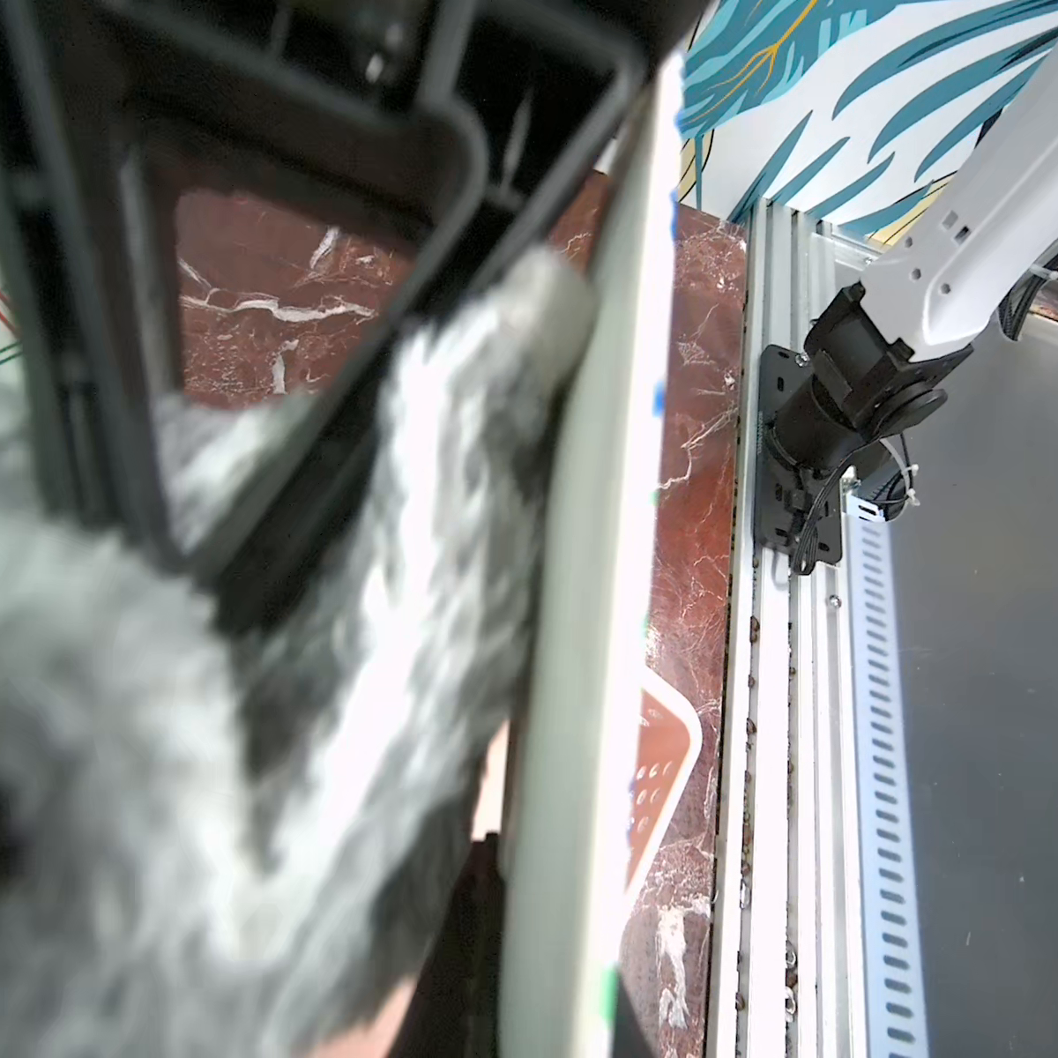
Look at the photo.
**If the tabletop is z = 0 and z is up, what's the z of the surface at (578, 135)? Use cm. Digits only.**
34.2

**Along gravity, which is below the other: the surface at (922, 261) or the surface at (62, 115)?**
surface at (922, 261)

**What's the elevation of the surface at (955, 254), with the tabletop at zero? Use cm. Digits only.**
20.6

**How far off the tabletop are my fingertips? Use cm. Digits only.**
27.0

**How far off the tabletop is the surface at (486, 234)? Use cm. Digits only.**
33.4

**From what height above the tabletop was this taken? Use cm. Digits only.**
37.6

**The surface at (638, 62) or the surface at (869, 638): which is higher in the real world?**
surface at (638, 62)

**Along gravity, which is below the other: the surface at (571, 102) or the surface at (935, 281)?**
surface at (935, 281)

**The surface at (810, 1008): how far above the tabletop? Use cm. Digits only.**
0.0

